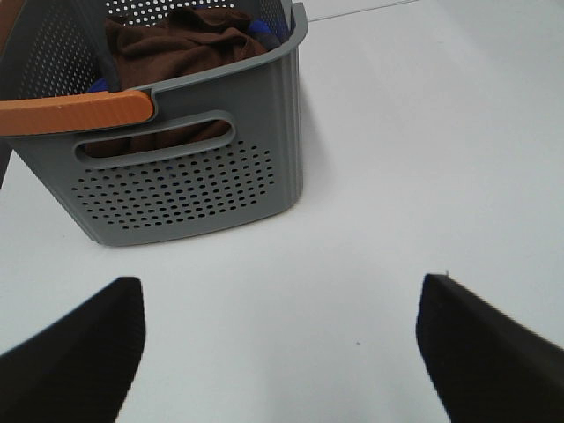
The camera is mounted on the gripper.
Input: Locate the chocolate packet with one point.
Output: I don't see any chocolate packet in this image.
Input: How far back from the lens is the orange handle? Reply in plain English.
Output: The orange handle sits about 29.4 cm away.
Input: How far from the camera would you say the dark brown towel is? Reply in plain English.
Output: Close to 45.7 cm.
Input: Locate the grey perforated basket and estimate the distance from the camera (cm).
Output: 195,189, 38.8 cm
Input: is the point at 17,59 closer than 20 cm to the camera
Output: nope
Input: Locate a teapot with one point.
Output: I'd need a view that shows the teapot, and this one doesn't.
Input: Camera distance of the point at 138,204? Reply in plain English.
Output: It's roughly 39.3 cm from the lens.
